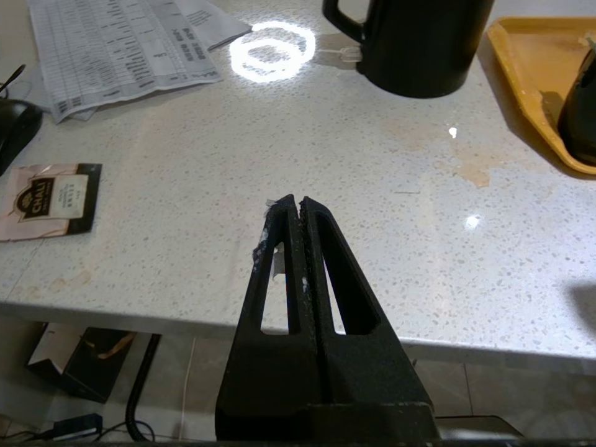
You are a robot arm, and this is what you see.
What's nearer the camera in this picture, the surface at (x=485, y=308) or the surface at (x=82, y=28)?
Answer: The surface at (x=485, y=308)
What's farther from the viewpoint: the surface at (x=178, y=295) or the surface at (x=162, y=47)?
Answer: The surface at (x=162, y=47)
Judging from the image, how far is the surface at (x=162, y=47) from the surface at (x=477, y=142)? Use inches.
Answer: 16.6 inches
Okay, the surface at (x=477, y=142) versus the surface at (x=253, y=228): which one's closer to the camera?
Answer: The surface at (x=253, y=228)
From this vantage point, how far off is the surface at (x=129, y=246)? Use inches.
Answer: 14.1 inches
